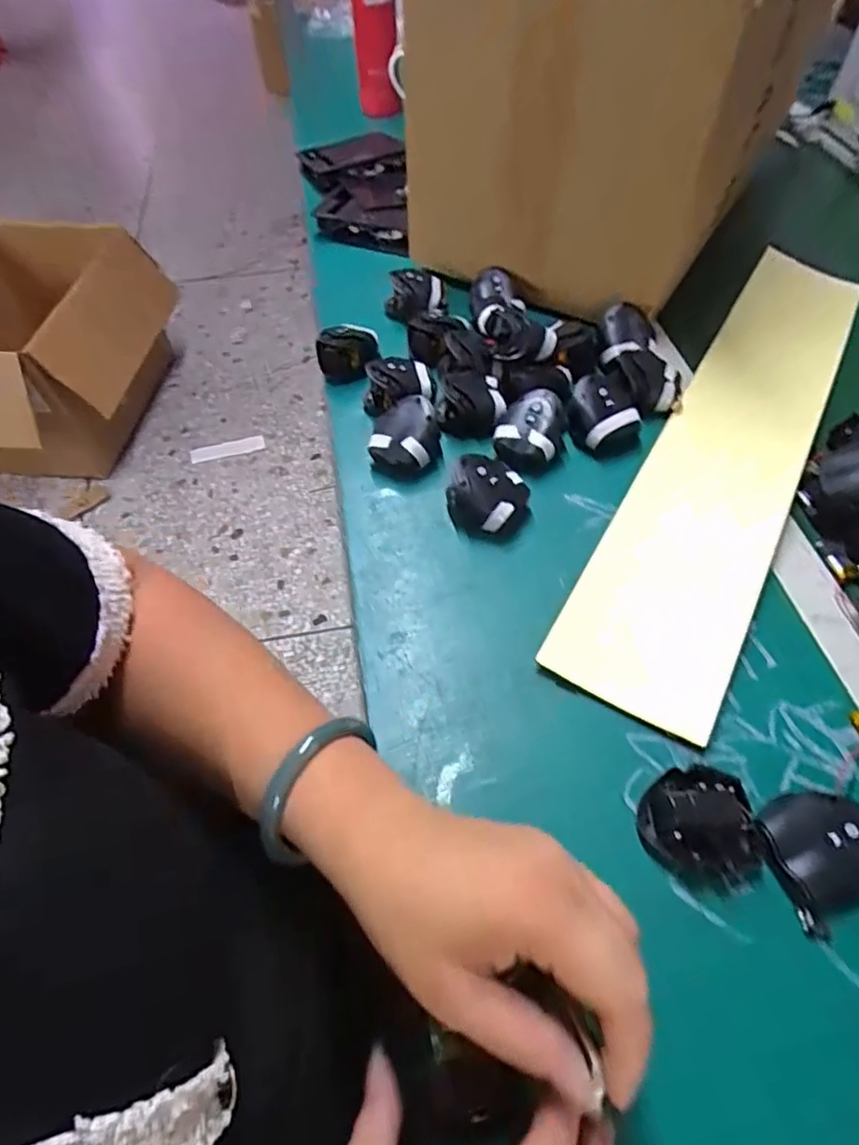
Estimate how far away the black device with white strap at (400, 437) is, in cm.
48.5
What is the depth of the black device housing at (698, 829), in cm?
31.5
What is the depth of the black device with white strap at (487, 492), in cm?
44.7
